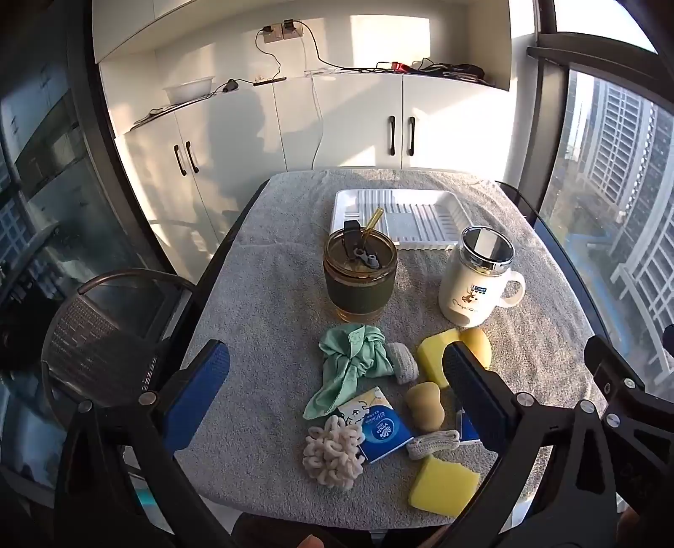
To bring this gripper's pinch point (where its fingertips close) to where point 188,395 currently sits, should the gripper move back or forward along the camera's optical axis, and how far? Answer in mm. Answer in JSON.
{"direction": "back", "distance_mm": 57}

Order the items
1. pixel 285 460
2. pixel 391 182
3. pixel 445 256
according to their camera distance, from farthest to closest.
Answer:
pixel 391 182 → pixel 445 256 → pixel 285 460

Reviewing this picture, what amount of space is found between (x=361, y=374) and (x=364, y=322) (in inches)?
3.05

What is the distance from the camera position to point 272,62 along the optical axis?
33.61 inches

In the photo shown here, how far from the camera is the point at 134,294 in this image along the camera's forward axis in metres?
1.043

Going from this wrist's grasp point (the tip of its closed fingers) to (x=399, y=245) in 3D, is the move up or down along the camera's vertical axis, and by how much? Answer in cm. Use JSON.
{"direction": "up", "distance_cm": 7.7}

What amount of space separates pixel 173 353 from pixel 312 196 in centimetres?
46.9

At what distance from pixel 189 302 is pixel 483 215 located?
64.4 centimetres

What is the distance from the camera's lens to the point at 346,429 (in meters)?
0.226

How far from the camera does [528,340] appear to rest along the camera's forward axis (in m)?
0.299

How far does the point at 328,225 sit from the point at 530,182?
741 millimetres

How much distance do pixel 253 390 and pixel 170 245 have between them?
1.148 meters

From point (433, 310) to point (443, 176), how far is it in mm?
486

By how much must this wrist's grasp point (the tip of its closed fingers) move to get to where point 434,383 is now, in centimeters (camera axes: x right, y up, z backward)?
(10.9, -9.1, -12.1)

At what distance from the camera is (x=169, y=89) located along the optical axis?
679mm

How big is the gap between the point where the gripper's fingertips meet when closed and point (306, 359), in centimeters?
20.7

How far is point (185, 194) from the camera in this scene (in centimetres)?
92.0

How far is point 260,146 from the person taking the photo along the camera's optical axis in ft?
2.539

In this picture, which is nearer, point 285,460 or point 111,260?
point 285,460

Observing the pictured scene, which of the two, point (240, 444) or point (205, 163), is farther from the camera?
point (205, 163)

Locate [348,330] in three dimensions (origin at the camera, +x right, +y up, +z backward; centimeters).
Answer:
(1.6, -7.1, -29.6)

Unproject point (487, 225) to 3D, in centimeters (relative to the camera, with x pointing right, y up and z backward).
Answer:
(33.6, 9.7, -49.7)

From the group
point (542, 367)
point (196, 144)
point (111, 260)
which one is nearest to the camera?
point (542, 367)

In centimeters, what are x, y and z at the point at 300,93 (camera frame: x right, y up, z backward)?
(-10.3, 52.3, -64.5)

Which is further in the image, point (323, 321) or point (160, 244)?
point (160, 244)

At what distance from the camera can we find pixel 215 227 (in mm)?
1033

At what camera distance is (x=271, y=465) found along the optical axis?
0.224 metres
